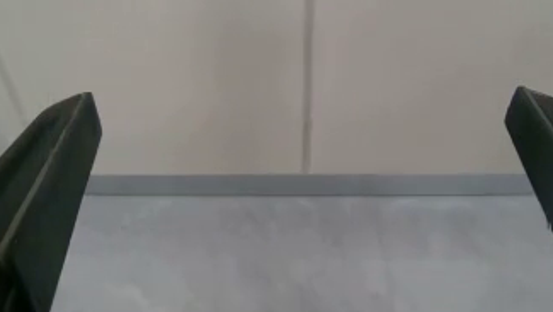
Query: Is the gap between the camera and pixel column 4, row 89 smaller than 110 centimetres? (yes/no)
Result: Yes
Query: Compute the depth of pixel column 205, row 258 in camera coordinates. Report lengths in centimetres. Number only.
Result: 83.5
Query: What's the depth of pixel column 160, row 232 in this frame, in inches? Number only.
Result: 34.0
